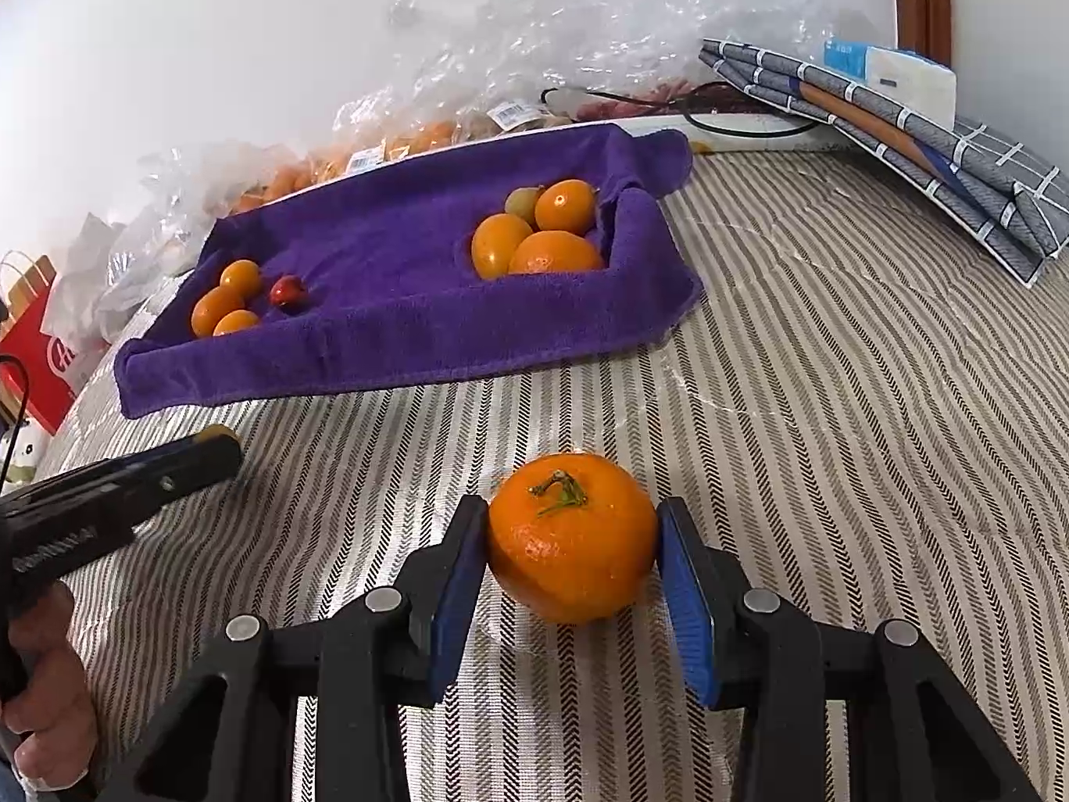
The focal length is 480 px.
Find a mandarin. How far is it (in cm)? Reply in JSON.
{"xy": [573, 535], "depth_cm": 10.0}
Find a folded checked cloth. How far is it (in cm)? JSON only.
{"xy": [915, 145], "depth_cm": 20.9}
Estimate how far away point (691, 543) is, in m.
0.093
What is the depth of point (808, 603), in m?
0.111
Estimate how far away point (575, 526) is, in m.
0.101
